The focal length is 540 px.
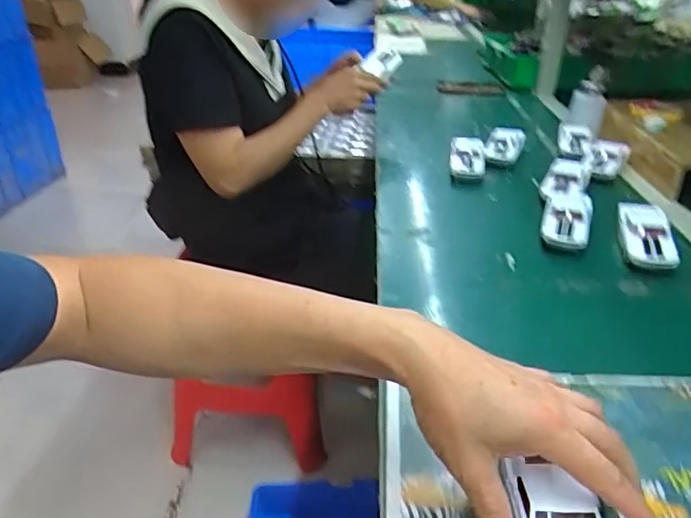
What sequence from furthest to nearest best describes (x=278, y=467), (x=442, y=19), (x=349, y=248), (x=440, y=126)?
1. (x=442, y=19)
2. (x=440, y=126)
3. (x=278, y=467)
4. (x=349, y=248)

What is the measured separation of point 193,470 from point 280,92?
2.901 feet

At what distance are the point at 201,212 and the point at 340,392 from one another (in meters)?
0.65

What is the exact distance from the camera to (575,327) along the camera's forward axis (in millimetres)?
578

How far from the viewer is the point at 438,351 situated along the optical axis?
1.031 ft

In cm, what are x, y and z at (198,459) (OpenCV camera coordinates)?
(-35.3, 48.0, 129.1)

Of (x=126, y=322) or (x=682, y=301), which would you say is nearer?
(x=126, y=322)

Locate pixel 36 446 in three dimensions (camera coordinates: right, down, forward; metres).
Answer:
(-0.749, 0.454, 1.304)

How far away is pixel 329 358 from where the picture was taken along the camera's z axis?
335 millimetres

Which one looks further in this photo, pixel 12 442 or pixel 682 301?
pixel 12 442

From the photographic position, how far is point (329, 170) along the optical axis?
133.0 cm

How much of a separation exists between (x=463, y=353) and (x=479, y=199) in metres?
0.56

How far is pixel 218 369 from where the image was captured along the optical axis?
0.37 meters

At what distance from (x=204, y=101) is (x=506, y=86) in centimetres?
79.4

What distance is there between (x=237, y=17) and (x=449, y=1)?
1802mm

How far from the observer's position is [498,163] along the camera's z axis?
2.970 ft

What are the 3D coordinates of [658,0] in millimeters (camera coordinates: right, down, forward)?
(1154, -953, 1987)

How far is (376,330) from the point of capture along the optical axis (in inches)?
12.79

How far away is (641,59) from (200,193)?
1128 millimetres

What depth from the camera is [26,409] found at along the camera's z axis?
1355mm

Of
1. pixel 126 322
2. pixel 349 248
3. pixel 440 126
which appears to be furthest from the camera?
pixel 440 126

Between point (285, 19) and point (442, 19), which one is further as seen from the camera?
point (442, 19)

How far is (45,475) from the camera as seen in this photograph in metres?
1.26
